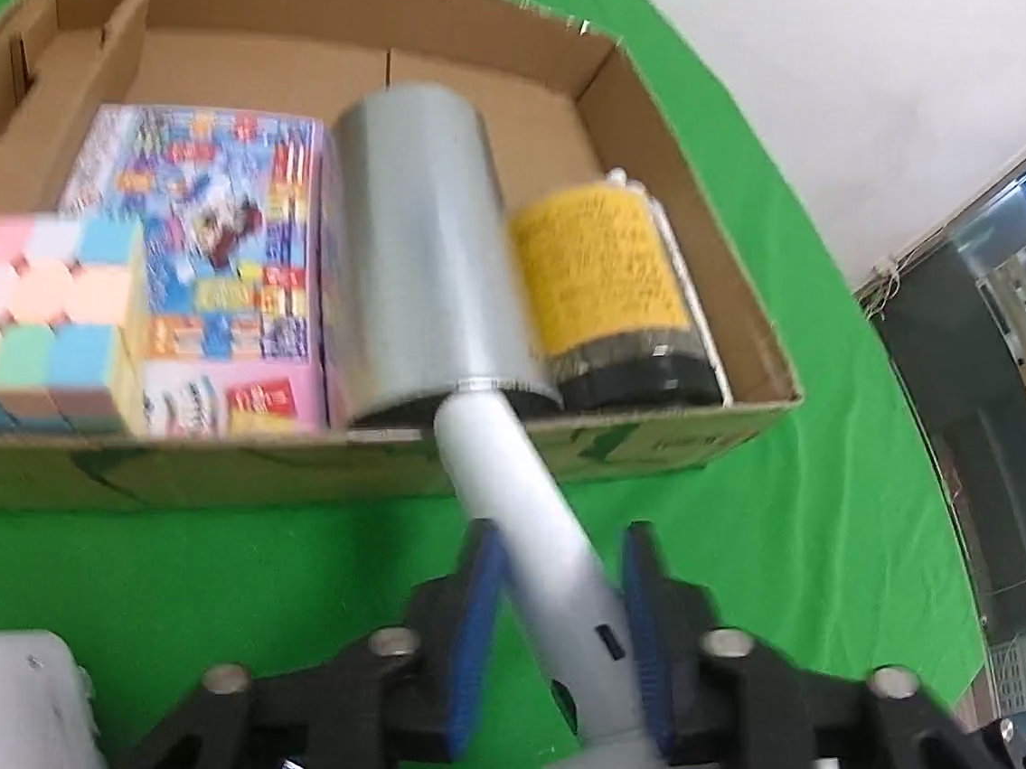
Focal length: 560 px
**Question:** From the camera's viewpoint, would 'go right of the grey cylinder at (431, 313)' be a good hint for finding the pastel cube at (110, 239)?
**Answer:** no

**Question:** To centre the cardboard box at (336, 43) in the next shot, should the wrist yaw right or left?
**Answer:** left

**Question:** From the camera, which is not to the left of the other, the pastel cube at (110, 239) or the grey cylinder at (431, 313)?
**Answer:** the grey cylinder

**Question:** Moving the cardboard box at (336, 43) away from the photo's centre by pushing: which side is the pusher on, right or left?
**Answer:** right

